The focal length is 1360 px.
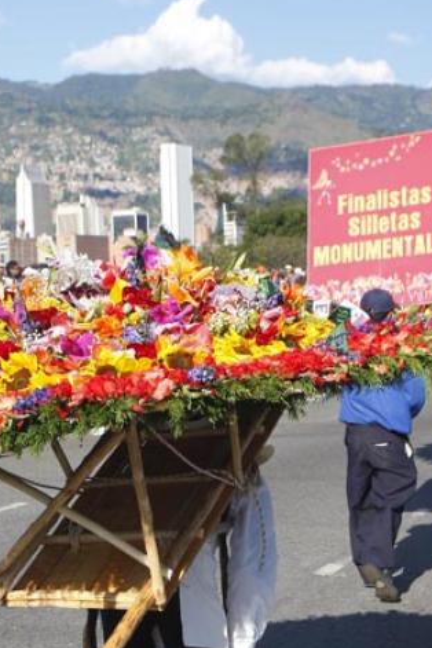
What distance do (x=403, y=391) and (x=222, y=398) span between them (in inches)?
180

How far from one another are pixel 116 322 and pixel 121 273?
31 cm

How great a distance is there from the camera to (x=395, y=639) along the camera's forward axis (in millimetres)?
7194

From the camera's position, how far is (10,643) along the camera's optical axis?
7.12 metres

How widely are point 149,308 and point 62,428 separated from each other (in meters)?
0.64

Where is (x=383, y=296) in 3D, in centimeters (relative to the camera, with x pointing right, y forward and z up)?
(100, 821, 16)

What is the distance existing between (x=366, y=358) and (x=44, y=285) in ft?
3.59

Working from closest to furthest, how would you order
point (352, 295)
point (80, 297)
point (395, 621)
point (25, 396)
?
point (25, 396), point (80, 297), point (395, 621), point (352, 295)

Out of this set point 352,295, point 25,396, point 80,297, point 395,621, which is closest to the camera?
point 25,396

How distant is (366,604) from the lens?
7938mm

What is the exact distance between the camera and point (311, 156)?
1062cm

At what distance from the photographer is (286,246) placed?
77621 millimetres

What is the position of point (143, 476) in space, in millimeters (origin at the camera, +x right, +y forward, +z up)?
(-228, 4276, -483)

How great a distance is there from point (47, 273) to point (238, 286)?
643 mm

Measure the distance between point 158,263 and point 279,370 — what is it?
0.63 meters

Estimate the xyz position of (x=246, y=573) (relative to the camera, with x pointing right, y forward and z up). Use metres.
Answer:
(0.10, 4.50, -0.83)

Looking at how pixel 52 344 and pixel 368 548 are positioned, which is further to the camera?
pixel 368 548

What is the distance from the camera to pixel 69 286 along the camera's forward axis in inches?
177

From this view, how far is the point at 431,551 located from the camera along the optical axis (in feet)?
31.2

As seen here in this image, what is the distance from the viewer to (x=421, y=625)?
24.5 feet

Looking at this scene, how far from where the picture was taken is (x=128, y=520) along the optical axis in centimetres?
446

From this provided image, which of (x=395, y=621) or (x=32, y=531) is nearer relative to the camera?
(x=32, y=531)

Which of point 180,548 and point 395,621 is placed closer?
point 180,548
